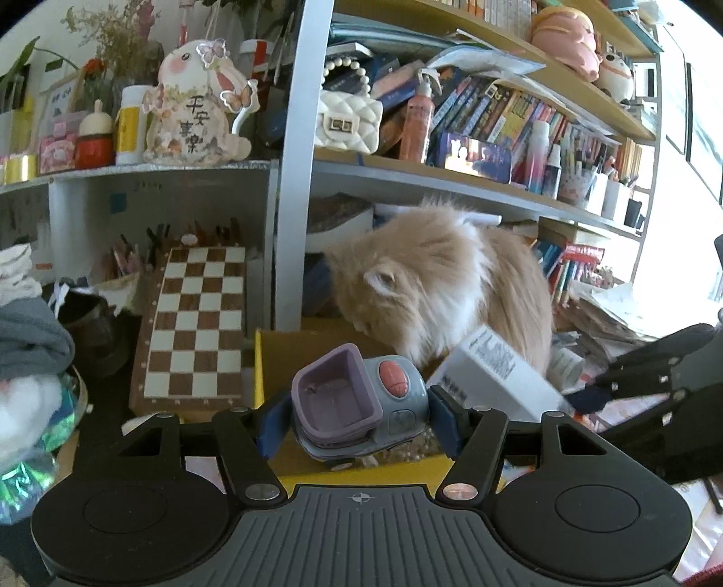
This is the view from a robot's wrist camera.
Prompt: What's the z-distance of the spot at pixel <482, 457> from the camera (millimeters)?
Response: 71 millimeters

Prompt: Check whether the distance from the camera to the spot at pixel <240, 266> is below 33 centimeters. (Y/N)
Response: N

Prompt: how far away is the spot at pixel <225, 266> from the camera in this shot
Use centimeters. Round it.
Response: 48 centimeters

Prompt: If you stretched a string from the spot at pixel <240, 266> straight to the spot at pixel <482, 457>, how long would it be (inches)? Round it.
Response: 19 inches

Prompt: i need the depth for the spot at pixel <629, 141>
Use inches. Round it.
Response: 25 inches

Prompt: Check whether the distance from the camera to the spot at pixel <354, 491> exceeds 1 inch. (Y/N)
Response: Y

